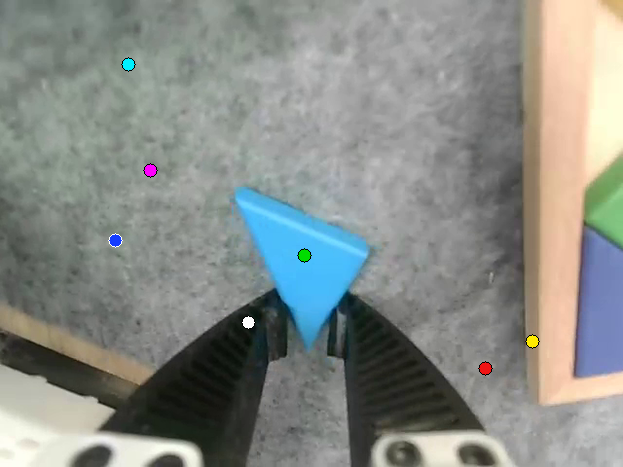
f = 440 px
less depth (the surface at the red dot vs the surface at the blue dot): The surface at the blue dot.
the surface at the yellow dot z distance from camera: 12 cm.
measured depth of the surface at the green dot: 11 cm.
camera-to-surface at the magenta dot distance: 11 cm.
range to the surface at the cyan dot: 10 cm.
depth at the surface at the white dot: 11 cm.
